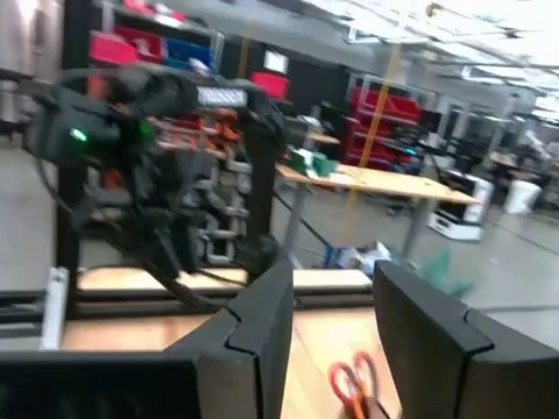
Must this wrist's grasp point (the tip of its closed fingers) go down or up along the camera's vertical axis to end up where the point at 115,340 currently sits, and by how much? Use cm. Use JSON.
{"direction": "down", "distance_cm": 20.8}

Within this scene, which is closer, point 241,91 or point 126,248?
point 126,248

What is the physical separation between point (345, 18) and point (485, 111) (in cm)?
238.9

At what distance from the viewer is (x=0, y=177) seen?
11.439 ft

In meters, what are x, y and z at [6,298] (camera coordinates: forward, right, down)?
(0.668, -0.474, 0.155)

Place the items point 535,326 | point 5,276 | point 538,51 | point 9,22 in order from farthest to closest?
point 538,51, point 9,22, point 535,326, point 5,276

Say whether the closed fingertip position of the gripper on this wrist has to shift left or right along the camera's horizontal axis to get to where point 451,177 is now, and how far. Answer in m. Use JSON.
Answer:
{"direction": "right", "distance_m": 2.022}

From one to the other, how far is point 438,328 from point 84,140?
1.352ft

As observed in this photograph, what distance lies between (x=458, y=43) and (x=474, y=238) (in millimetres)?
2716

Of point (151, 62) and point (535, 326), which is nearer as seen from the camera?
point (535, 326)

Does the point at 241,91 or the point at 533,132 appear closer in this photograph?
the point at 241,91

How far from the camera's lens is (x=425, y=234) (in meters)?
4.320

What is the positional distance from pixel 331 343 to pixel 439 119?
474.0cm

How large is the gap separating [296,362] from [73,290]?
41.4cm

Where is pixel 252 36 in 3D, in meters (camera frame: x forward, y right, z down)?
(4.998, -0.357, -2.286)

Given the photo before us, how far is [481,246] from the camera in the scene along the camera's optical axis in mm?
4365

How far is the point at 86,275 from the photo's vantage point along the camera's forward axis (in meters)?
0.805

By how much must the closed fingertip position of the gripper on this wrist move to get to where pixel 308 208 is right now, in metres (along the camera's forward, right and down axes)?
(4.185, 0.314, -0.024)

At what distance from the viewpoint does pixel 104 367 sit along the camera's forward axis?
35 millimetres

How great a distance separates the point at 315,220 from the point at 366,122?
6.305ft

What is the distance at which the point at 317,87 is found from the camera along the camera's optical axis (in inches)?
202.61

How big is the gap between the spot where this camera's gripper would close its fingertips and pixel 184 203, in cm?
36.0

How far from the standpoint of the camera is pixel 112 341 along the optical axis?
2.145 feet

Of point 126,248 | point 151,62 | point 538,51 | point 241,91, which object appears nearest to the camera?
point 126,248

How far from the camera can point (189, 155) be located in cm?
41.6

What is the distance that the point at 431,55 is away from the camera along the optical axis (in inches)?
203.66

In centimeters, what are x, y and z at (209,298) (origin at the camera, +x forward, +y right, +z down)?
(79.6, -14.7, 18.7)
